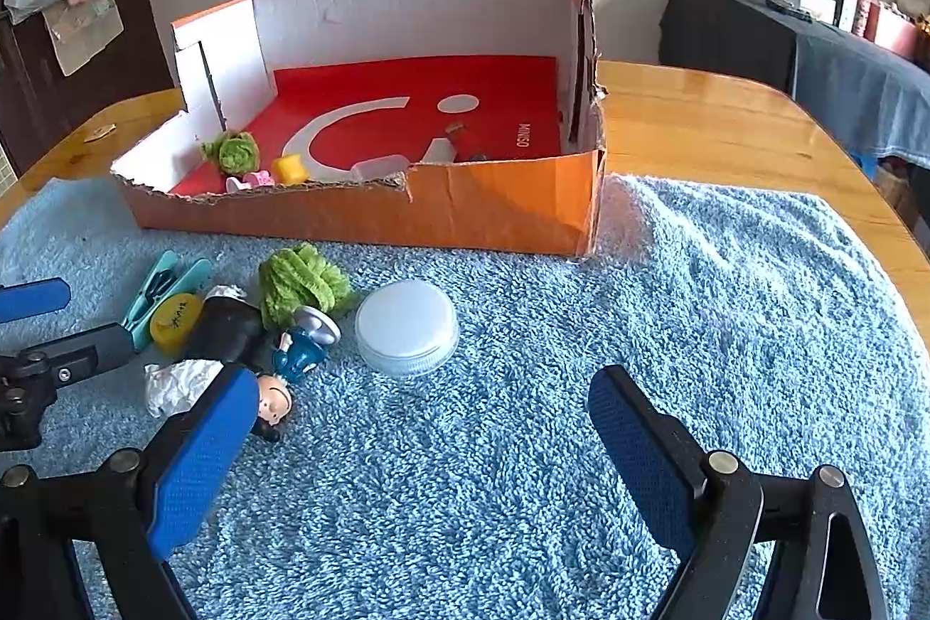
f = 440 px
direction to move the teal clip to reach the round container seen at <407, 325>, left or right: right
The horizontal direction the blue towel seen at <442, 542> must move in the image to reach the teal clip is left.
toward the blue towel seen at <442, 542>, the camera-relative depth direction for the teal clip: closer
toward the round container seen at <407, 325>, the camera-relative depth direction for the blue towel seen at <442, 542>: farther
